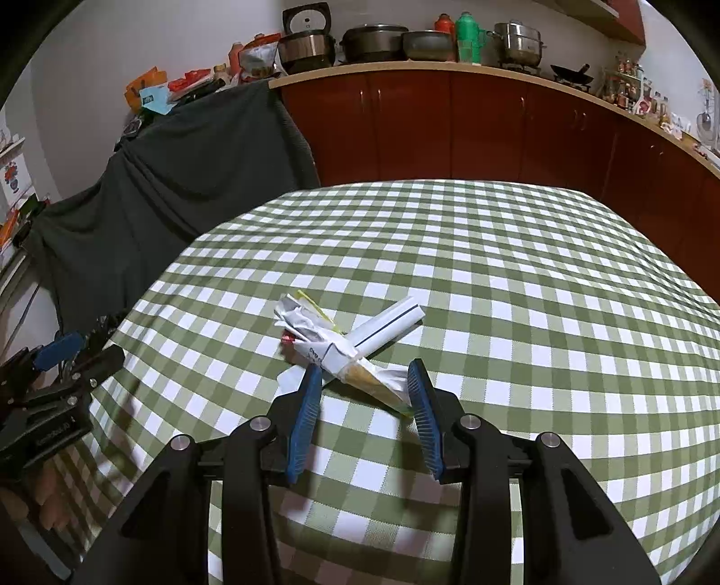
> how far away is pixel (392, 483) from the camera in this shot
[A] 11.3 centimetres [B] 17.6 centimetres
A
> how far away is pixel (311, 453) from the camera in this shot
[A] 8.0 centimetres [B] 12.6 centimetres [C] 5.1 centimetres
B
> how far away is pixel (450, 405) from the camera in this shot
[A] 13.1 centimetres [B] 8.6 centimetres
B
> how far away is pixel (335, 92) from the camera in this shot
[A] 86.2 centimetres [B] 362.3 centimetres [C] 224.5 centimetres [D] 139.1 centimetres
A
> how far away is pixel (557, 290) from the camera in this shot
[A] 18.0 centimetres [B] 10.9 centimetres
A
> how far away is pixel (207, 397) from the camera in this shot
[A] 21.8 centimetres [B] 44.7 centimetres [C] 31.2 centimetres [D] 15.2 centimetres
D
